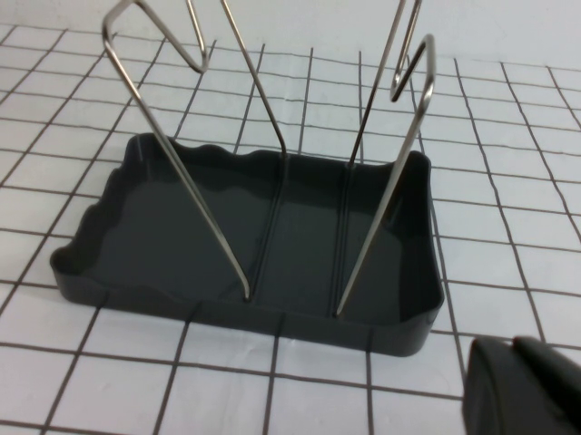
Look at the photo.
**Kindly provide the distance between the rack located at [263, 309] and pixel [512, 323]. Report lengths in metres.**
0.150 metres

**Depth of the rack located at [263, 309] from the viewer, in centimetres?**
28.5 centimetres

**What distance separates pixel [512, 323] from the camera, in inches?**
12.8 inches

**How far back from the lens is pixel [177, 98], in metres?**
0.471 metres

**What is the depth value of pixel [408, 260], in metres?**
0.349 metres

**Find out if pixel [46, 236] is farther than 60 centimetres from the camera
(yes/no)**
No

